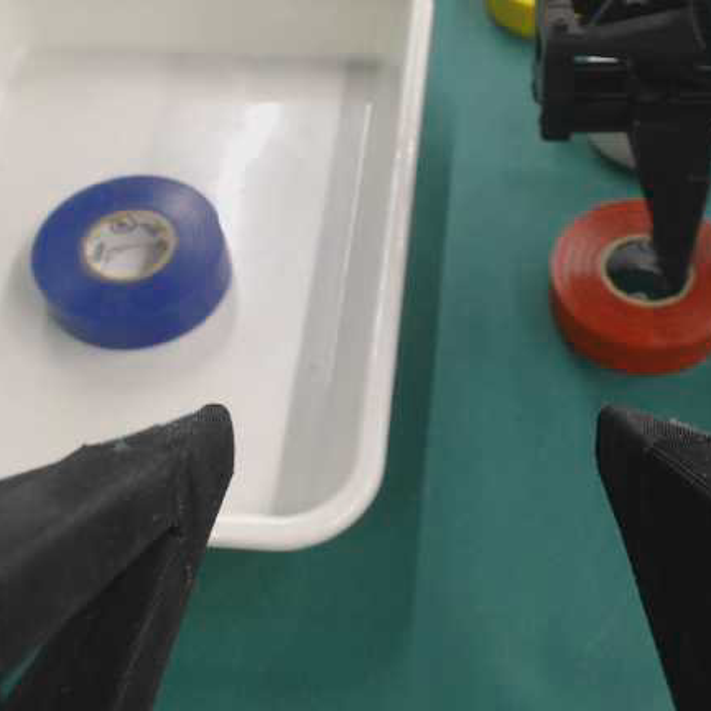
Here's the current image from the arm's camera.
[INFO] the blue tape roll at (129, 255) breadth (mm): 72
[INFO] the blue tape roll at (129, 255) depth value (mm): 424
